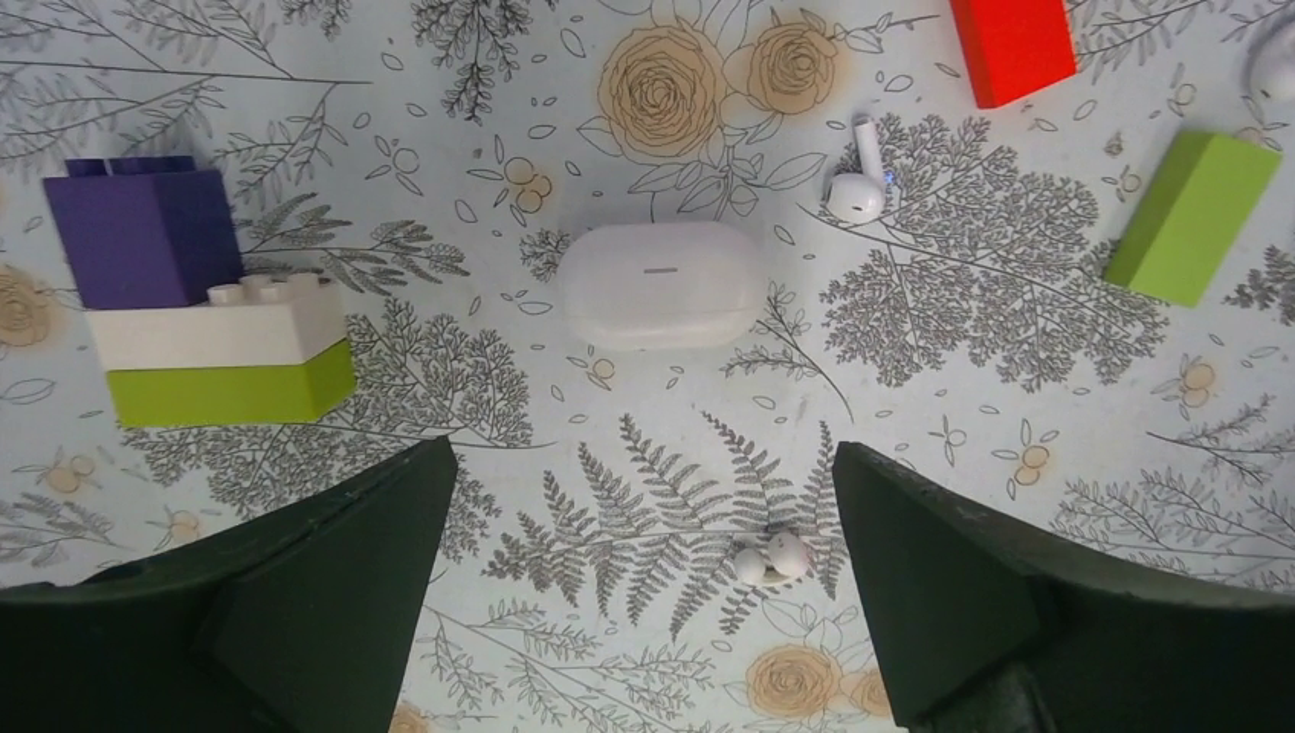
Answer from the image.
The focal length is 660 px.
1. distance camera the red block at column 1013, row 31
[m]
0.186 m.
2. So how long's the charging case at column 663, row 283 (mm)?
64 mm.
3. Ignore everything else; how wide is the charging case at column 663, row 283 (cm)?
3.9 cm.
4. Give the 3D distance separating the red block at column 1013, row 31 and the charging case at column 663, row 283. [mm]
123 mm.
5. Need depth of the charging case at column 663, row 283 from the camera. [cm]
20.0 cm.
